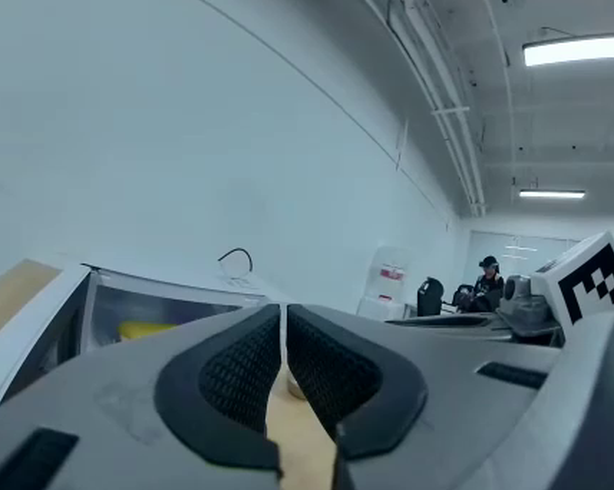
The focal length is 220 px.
> depth from camera for the spot at 316,248
No need to be exact.
1.27 meters.
> The spot at 92,221 nearer to the lens than the spot at 291,155? Write 1 for yes and 0 for no.
1
> Work out how far the spot at 114,204 is from the camera's viewpoint. No need to be exact.
0.54 meters.
> Depth reading at the spot at 274,72? No need to be exact.
0.86 meters.
> What's the camera depth reading for the spot at 343,135? No need to be exact.
1.29 meters.
